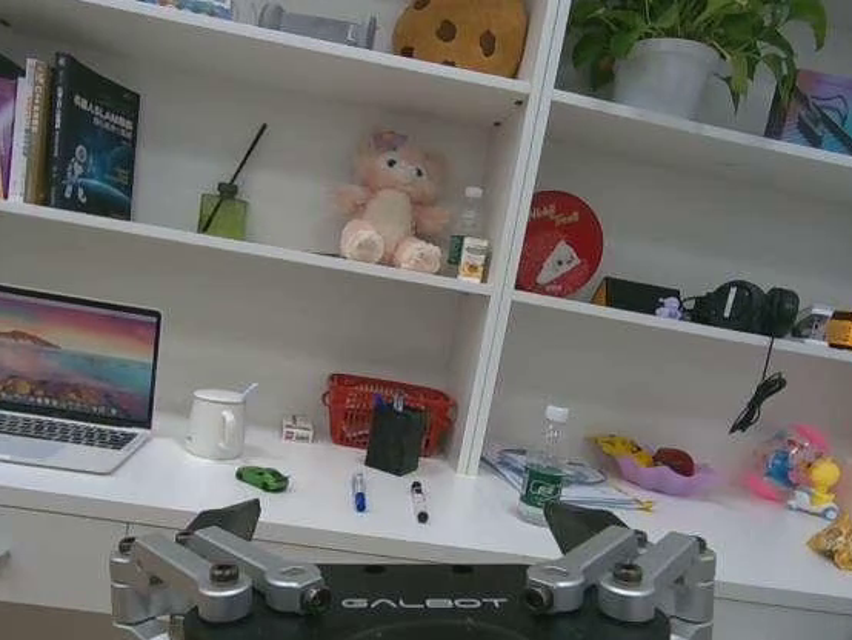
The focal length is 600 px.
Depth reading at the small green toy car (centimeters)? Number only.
83.9

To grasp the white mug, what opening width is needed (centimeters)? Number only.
8.3

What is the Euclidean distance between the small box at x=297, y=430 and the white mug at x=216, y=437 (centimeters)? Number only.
22.3

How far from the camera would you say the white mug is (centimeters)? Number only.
93.1

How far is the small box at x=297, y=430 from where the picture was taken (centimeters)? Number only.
113.0

